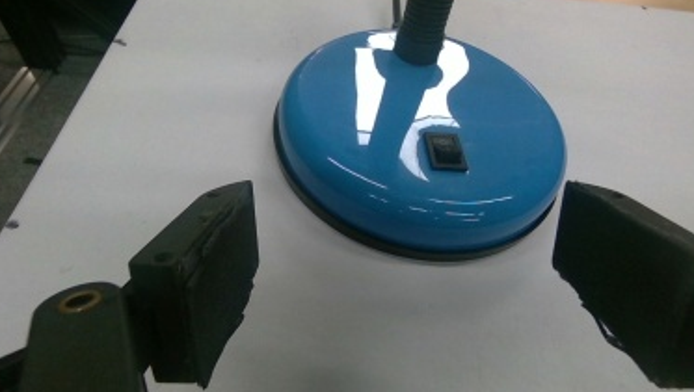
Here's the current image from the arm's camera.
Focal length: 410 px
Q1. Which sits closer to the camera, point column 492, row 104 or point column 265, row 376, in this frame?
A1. Point column 265, row 376

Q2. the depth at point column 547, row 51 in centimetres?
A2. Roughly 28.7 cm

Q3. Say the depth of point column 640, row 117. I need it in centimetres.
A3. Roughly 24.8 cm

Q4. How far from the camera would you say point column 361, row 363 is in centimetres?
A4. Roughly 13.5 cm

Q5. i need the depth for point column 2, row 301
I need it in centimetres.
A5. Roughly 13.6 cm

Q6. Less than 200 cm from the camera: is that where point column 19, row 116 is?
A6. Yep

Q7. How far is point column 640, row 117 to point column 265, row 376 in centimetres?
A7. Roughly 26.7 cm

